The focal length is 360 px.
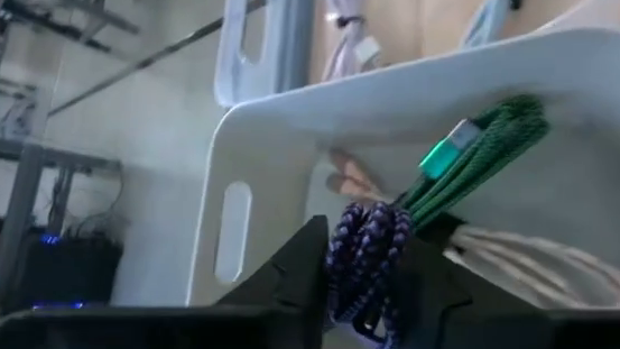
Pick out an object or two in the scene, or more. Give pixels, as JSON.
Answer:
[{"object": "coiled purple braided cable", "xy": [364, 262]}, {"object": "pale cable", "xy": [535, 262]}, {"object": "green braided cable", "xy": [481, 147]}]

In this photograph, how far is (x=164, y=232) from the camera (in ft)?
6.846

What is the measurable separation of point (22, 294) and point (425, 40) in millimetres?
2404

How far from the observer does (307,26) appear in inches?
11.17

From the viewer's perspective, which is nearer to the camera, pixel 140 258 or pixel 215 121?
pixel 215 121

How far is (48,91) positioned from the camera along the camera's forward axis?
352.1cm

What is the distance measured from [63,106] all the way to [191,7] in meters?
2.162

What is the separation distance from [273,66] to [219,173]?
0.092 m

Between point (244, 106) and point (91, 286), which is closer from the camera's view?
point (244, 106)

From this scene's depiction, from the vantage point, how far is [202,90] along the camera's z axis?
2157 mm

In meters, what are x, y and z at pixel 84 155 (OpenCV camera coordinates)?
(-1.515, -0.129, 2.489)

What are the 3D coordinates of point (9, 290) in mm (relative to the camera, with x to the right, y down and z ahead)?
(-1513, 582, 1878)

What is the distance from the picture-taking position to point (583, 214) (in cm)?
15.5

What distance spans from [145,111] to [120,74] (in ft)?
2.547

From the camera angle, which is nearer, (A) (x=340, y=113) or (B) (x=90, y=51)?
(A) (x=340, y=113)

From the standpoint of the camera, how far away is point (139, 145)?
2546mm

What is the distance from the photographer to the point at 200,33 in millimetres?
2335

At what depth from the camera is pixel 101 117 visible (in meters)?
3.115
